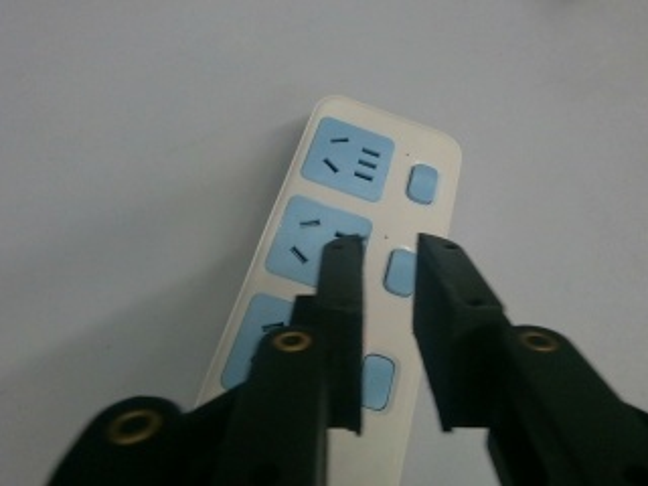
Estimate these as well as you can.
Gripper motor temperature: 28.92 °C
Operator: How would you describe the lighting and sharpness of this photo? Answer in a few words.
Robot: Dim and slightly blurry
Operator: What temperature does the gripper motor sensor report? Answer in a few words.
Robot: 28.92 °C
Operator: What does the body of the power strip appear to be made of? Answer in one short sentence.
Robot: It appears to be made of hard plastic.
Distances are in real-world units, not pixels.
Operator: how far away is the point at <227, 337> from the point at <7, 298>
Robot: Approximately 3.7 in
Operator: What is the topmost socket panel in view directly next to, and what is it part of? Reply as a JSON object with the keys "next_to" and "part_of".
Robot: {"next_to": "a blue switch", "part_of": "the power strip"}
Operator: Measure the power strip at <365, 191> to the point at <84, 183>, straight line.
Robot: Approximately 4.9 in
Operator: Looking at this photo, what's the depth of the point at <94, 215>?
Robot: Approximately 7.6 in
